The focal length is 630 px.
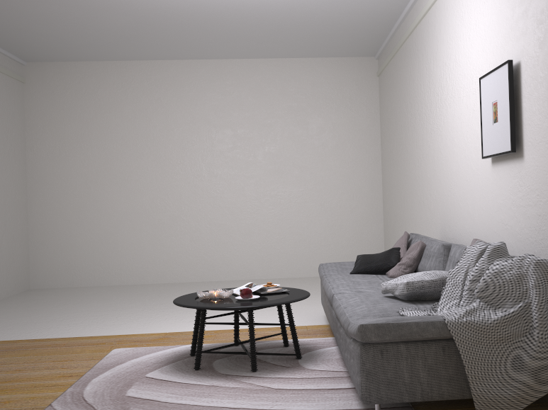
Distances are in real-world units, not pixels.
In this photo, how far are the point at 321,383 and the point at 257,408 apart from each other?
0.53 m

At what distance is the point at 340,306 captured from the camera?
393 cm

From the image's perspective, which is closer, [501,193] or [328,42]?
[501,193]

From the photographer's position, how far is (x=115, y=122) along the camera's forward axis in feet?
30.2

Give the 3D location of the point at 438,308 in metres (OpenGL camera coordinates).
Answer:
(0.90, -0.57, -3.38)

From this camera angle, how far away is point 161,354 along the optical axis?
466 cm

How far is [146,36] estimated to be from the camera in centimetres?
792

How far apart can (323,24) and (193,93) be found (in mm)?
2526

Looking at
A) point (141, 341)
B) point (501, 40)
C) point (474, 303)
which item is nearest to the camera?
point (474, 303)

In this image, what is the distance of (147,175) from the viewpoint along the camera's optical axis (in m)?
9.21

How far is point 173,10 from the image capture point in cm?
690

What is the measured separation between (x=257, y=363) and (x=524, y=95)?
95.8 inches

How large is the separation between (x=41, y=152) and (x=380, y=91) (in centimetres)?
492

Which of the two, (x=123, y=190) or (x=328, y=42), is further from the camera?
(x=123, y=190)

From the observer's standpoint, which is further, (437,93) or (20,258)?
(20,258)

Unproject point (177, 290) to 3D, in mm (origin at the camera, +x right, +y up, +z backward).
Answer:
(-1245, -1116, -8334)

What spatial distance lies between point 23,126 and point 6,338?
4323 millimetres

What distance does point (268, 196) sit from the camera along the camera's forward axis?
9194 millimetres

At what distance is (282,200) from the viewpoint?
919 cm

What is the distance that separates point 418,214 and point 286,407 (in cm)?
391

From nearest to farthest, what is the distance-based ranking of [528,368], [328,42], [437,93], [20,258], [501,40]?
[528,368] → [501,40] → [437,93] → [328,42] → [20,258]

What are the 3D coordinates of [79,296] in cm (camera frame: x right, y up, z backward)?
(-245, -116, -822)

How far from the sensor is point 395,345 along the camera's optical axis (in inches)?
117
